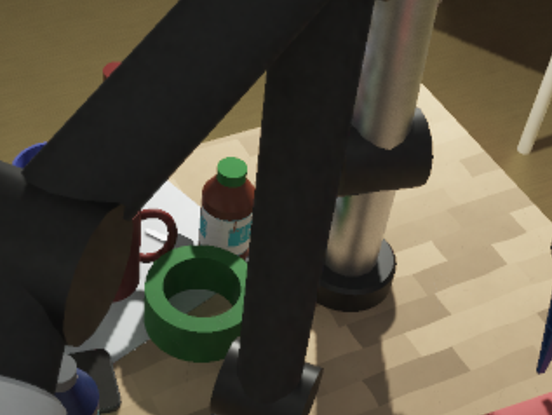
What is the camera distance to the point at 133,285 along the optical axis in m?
1.052

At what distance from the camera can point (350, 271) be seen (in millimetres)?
1058

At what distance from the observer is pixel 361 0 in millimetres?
551

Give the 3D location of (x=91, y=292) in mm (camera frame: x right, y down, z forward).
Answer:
(-84, 38, 474)

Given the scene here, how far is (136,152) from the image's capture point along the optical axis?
47.6 cm

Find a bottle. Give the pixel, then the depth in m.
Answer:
[227, 208], 1.041 m

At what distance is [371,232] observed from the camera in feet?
3.353

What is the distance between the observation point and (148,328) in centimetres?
101.7

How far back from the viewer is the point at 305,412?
2.857ft

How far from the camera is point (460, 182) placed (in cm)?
123.3
